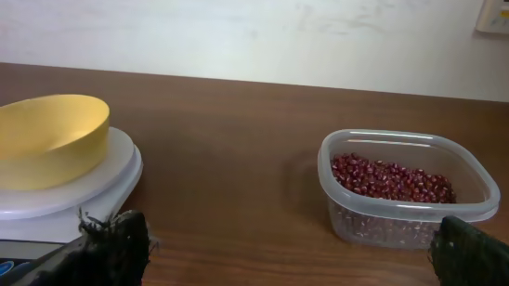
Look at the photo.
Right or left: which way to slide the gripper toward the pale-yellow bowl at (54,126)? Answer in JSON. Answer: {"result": "left"}
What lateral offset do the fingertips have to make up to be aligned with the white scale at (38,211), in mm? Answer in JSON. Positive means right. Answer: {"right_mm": -226}
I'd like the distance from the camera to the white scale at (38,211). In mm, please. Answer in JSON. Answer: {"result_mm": 263}
